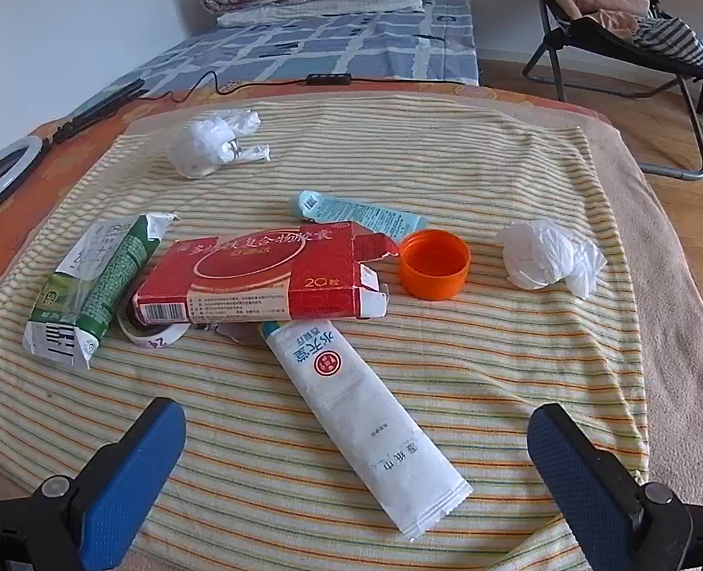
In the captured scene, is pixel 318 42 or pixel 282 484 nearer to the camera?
pixel 282 484

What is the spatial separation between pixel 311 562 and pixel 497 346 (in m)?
0.158

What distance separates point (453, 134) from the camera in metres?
0.392

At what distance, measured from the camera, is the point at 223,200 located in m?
0.351

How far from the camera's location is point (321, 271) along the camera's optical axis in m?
0.233

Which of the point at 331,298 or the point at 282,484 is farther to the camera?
the point at 331,298

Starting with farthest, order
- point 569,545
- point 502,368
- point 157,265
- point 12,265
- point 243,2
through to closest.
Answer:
point 243,2
point 12,265
point 157,265
point 502,368
point 569,545

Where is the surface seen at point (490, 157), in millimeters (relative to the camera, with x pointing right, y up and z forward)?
(130, 119, 359)

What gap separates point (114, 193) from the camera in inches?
15.31

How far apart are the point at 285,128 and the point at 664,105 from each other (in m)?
1.672

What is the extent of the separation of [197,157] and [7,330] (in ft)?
0.779

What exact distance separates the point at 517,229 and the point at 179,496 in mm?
260

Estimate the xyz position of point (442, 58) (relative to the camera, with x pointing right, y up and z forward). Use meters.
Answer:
(0.170, 0.424, 0.681)

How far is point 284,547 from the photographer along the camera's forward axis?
168 millimetres

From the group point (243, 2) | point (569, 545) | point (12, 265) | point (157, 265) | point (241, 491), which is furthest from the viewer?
point (243, 2)

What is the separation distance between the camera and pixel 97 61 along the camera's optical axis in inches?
34.40

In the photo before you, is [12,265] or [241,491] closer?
[241,491]

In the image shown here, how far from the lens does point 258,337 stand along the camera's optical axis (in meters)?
0.249

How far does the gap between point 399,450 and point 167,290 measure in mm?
158

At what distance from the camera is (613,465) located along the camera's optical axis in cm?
7.1

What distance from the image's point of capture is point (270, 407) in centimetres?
21.8

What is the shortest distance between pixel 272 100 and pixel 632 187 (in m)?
0.431

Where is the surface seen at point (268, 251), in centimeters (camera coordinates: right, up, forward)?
(-5.1, 2.1, 25.3)
